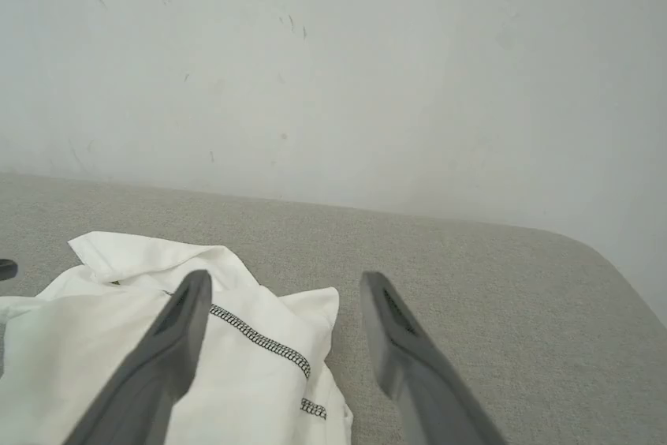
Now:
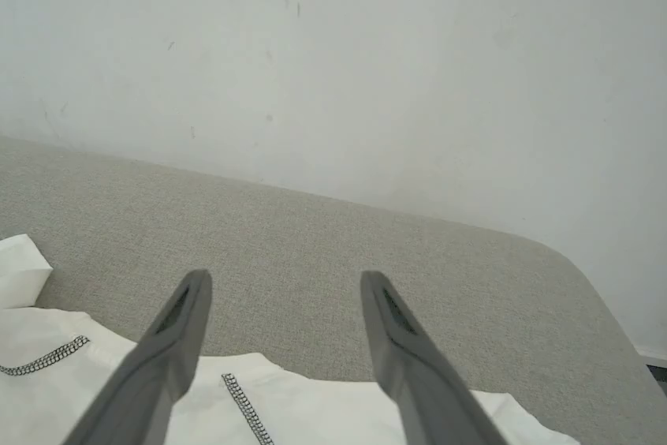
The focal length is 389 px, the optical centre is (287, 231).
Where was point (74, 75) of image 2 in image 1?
[98, 113]
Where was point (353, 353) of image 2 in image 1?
hidden
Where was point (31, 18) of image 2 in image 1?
[55, 64]
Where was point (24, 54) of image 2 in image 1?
[51, 97]
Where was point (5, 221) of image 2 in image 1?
[48, 254]
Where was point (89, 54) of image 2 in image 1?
[111, 92]
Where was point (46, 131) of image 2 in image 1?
[74, 167]
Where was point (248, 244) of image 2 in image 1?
[275, 259]
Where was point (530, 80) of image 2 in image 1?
[536, 76]
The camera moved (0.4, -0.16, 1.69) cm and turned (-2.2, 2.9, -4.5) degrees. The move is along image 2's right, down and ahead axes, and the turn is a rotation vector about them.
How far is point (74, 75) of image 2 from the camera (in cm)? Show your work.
Same point in image 1: (98, 113)
Lens distortion: small
With the camera's turn undone = (98, 113) rotated by (2.2, -2.9, 4.5) degrees = (81, 77)
Disparity in x = 81 - 74 = 7 px, too small to triangulate
Estimated depth ≈ 60.4 cm
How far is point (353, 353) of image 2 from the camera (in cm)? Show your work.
Same point in image 1: hidden, so can't triangulate
Estimated depth ≈ 30.4 cm
